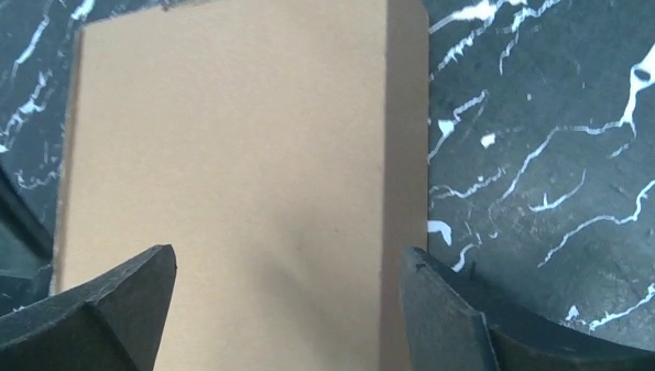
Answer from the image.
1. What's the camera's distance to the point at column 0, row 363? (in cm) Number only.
6.2
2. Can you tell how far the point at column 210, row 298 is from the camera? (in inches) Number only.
8.2
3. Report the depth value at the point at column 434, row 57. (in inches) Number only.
9.6
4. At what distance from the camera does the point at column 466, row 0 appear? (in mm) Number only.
242
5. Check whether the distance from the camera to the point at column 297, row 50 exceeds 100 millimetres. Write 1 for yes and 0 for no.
1
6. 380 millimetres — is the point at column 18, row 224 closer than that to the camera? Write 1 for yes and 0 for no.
1
